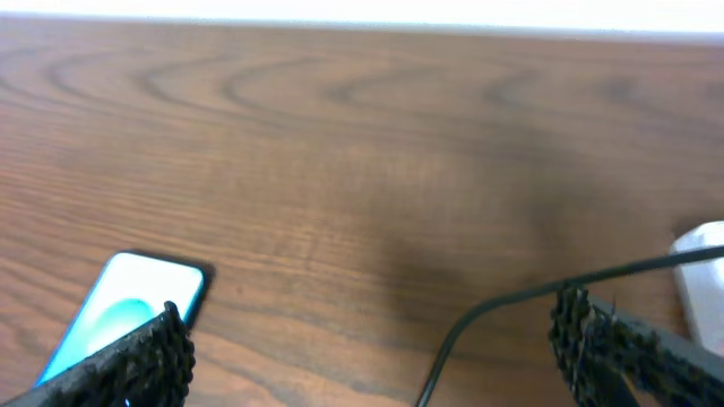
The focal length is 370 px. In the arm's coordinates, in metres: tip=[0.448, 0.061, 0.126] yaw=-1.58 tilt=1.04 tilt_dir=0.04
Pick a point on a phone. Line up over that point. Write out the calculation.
Phone: pixel (147, 278)
Going straight down, the gripper lands at: (375, 400)
Gap right in the picture ≈ -0.148 m
Gap up in the picture ≈ 0.069 m
Picture right, in the arm's axes = (cos(yaw), sin(yaw)) = (cos(-1.58), sin(-1.58)) = (-0.009, -1.000)
Picture up, in the arm's axes = (-sin(yaw), cos(yaw)) = (1.000, -0.009)
Move = gap right × picture right + gap up × picture up = -0.148 × (-0.009, -1.000) + 0.069 × (1.000, -0.009) = (0.070, 0.147) m
Target = tip + move = (0.448, 0.061) + (0.070, 0.147) = (0.518, 0.208) m
Length of the move = √(0.070² + 0.147²) = 0.163 m
Lined up to begin with (within 0.02 m)? 0.163 ≥ 0.02, so no
